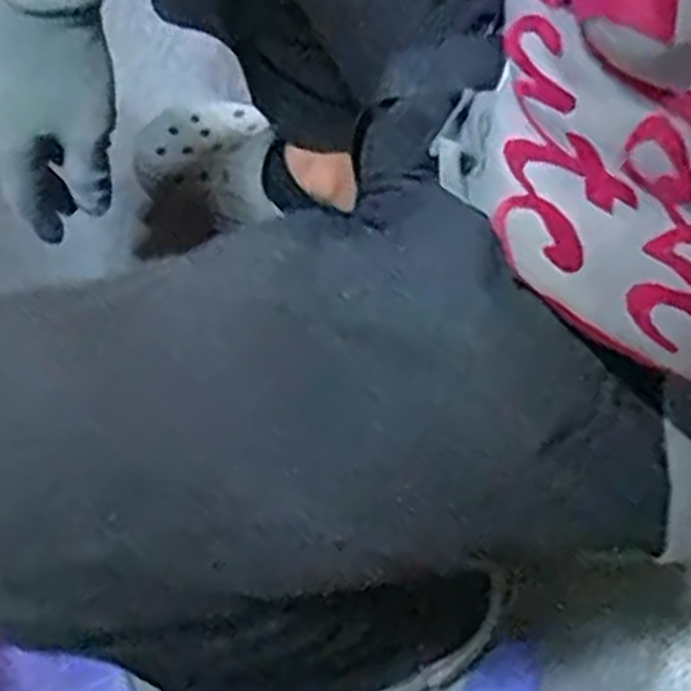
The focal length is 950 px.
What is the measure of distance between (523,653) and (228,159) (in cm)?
46.9

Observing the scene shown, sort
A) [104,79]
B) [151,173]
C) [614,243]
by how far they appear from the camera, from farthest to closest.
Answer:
[151,173]
[104,79]
[614,243]

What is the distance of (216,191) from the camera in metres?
0.804

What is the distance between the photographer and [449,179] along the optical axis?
1.518 feet

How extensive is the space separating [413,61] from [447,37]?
2.2cm

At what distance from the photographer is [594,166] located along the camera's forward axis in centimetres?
38.2

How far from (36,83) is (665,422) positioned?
0.398m

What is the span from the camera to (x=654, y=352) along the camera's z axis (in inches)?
12.86

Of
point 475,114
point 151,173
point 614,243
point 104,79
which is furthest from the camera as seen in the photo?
point 151,173

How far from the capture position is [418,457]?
0.396 meters

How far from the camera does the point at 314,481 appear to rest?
390 millimetres

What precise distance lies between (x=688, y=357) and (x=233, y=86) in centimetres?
62.8

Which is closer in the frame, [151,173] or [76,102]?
[76,102]

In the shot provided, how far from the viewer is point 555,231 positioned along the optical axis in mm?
384

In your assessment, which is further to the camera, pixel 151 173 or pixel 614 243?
pixel 151 173

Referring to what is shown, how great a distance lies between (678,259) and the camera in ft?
1.077

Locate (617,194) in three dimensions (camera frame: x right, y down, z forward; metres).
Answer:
(0.105, -0.058, 0.371)

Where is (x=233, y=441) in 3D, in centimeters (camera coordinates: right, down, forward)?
(-4.6, 3.9, 38.3)

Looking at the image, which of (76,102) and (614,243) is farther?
(76,102)

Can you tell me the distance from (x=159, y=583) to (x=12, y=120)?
32.1 centimetres

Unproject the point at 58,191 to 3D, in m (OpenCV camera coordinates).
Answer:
(-0.191, -0.102, 0.644)

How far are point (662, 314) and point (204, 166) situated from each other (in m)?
0.565

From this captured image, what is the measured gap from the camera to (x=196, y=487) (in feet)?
1.229
